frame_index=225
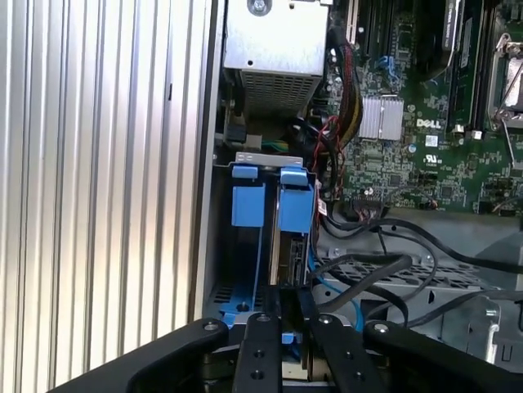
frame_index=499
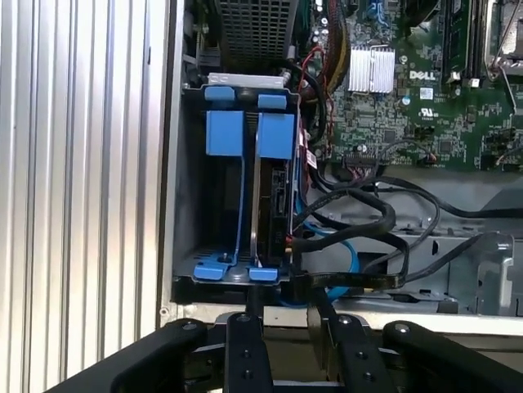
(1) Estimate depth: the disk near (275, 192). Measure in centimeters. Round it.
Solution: 19
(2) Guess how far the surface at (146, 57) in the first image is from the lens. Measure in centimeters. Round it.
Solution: 36
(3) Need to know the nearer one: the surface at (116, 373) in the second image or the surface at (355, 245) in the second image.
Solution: surface at (116, 373) in the second image
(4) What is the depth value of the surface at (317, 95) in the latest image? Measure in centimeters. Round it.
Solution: 26
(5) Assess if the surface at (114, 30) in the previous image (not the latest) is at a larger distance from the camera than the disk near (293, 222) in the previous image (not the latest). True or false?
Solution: true
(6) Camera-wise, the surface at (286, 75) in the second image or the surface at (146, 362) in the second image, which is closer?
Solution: surface at (146, 362) in the second image
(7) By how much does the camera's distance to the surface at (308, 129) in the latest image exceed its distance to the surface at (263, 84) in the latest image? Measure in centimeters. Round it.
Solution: 10
